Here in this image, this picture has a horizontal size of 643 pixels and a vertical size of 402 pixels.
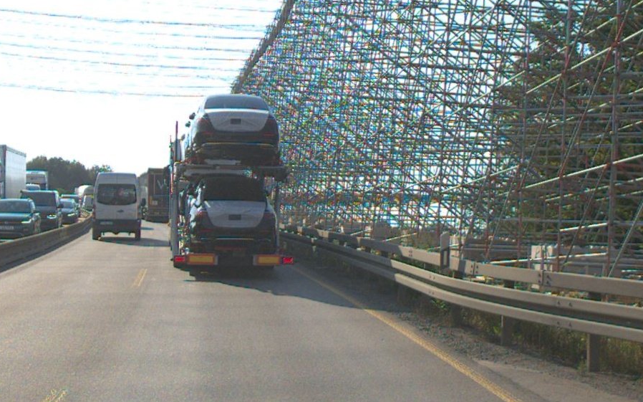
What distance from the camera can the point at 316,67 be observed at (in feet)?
229

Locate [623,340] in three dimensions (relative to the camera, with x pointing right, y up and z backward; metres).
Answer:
(3.11, -1.37, -12.15)

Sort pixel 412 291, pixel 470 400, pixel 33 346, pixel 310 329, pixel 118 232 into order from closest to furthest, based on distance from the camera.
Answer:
pixel 470 400 → pixel 33 346 → pixel 310 329 → pixel 412 291 → pixel 118 232

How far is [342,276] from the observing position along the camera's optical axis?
2570cm

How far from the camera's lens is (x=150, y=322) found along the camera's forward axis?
48.8 ft

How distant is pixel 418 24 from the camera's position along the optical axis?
44078 mm

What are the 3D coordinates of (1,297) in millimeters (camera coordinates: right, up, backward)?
(-5110, -1455, -18165)

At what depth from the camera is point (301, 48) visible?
7233 cm

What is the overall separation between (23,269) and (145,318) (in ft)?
38.1

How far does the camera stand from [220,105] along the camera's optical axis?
78.5 ft

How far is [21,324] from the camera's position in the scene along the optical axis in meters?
14.2

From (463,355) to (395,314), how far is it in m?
4.67

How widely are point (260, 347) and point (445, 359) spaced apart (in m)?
2.08

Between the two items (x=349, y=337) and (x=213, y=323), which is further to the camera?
(x=213, y=323)

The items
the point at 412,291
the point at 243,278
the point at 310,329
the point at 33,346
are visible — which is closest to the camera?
the point at 33,346

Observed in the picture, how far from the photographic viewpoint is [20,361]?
429 inches

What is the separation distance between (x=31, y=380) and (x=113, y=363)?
4.29 ft

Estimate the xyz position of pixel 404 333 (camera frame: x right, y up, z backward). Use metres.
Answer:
(1.02, -1.55, -14.27)

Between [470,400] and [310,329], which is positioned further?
[310,329]

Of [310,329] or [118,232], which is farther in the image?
[118,232]

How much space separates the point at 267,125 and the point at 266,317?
27.1ft

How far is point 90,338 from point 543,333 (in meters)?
5.33

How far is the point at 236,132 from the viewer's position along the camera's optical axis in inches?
924
